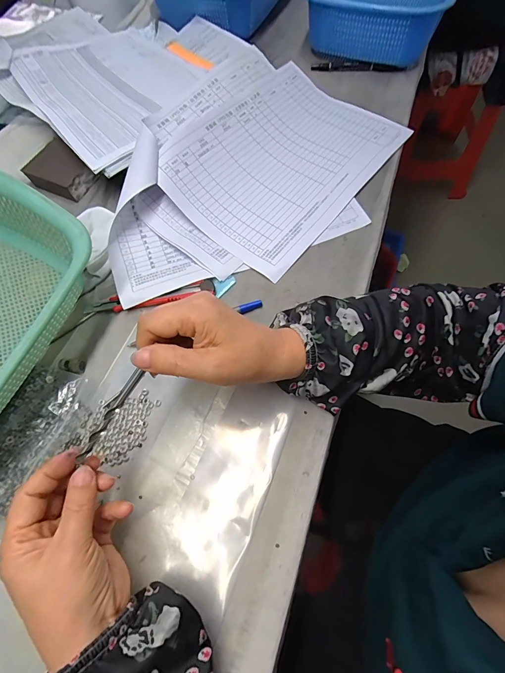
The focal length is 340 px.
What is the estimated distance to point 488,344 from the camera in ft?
0.849

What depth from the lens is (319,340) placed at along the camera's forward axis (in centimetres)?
26.1

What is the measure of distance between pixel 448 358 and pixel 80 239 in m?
0.339

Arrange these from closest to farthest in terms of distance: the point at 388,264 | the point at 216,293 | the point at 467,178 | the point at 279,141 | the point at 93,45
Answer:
1. the point at 216,293
2. the point at 279,141
3. the point at 93,45
4. the point at 388,264
5. the point at 467,178

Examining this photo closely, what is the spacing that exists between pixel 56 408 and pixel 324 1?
1.942 feet

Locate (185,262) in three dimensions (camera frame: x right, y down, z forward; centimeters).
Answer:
(-7.5, -8.3, 37.6)

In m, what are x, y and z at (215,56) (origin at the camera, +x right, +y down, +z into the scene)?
(-0.053, -0.396, 0.474)

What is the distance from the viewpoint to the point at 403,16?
1.364ft

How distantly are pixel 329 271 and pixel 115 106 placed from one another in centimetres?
36.2

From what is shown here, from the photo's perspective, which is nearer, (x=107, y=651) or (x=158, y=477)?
(x=107, y=651)

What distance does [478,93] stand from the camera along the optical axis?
3.329 feet

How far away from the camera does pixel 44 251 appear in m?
0.357

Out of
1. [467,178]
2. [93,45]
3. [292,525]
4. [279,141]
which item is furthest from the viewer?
[467,178]

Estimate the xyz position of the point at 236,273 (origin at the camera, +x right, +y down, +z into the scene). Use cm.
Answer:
(-1.8, -7.0, 37.3)

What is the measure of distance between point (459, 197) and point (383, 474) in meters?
1.299

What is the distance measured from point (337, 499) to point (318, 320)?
274 mm

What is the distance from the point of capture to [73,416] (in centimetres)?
31.9

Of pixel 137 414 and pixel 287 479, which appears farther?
pixel 137 414

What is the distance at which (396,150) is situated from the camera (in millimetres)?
434

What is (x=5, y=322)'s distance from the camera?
0.341 meters

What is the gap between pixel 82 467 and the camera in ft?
0.777

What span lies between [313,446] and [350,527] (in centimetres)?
19.6

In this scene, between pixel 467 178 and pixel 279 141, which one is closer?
pixel 279 141
